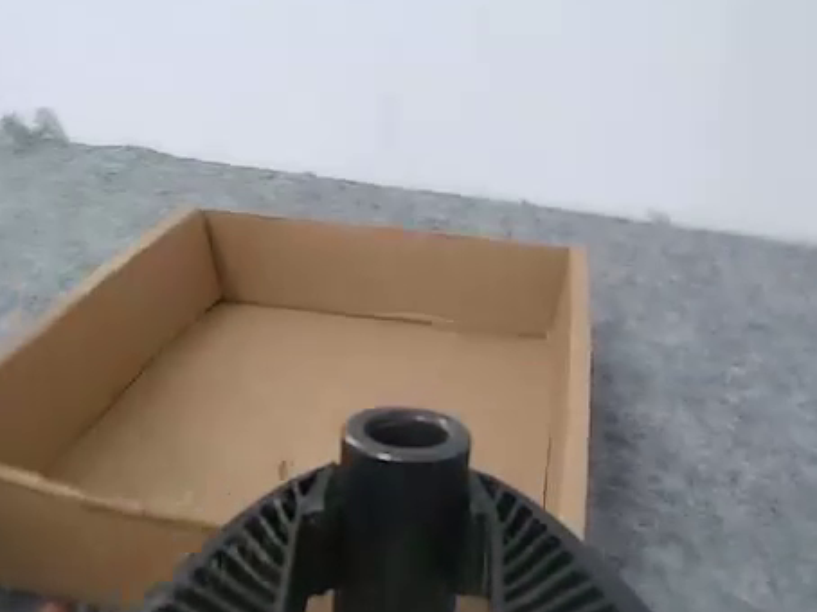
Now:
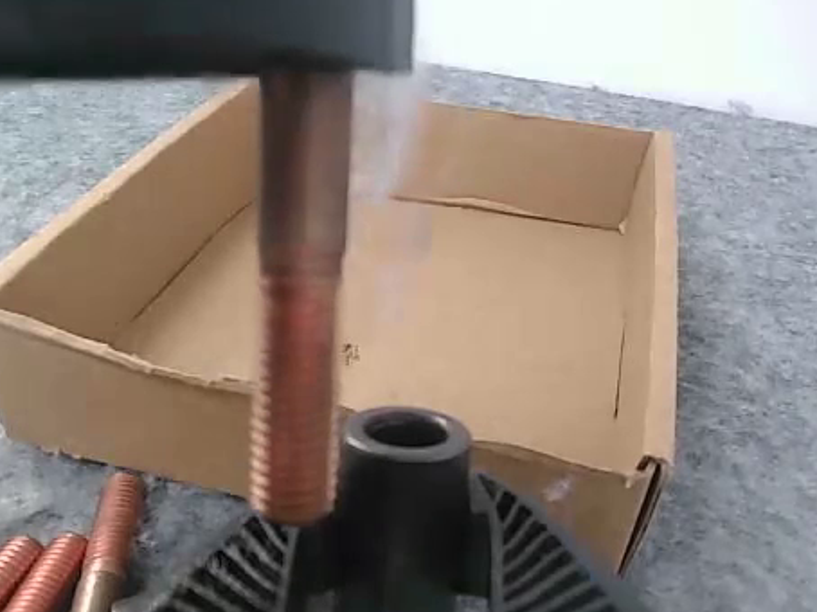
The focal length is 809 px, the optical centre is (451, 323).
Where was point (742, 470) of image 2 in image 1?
[663, 572]
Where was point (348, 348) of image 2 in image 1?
[282, 464]
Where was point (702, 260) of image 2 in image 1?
[626, 364]
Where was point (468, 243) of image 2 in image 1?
[403, 356]
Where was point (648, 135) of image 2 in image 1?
[565, 251]
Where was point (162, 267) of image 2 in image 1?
[102, 391]
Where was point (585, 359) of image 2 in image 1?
[514, 465]
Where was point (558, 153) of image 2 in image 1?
[486, 268]
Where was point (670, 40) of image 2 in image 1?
[591, 157]
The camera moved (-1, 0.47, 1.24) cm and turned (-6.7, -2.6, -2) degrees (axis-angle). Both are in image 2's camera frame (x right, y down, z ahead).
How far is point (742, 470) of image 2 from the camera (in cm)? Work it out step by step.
Same point in image 1: (663, 572)
Lens distortion: small
Corrected for the turn = (663, 572) rotated by (6.7, 2.6, 2) degrees = (689, 482)
Parallax in x = 689 − 742 = -53 px
Pixels from centre = 689 − 451 = 238 px
Depth = (focal length × move right − pixels from centre × move ahead) / parallax = (809 × (-1) − 238 × 1.24) / (-53) = (-809 − 295.12) / (-53) = -1104.12 / (-53) = 20.8 cm
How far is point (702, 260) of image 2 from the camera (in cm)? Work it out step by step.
Same point in image 1: (626, 364)
Lens distortion: small
Corrected for the turn = (626, 364) rotated by (6.7, 2.6, 2) degrees = (665, 276)
Parallax in x = 665 − 702 = -37 px
Pixels from centre = 665 − 451 = 214 px
Depth = (focal length × move right − pixels from centre × move ahead) / parallax = (809 × (-1) − 214 × 1.24) / (-37) = (-809 − 265.36) / (-37) = -1074.36 / (-37) = 29.0 cm
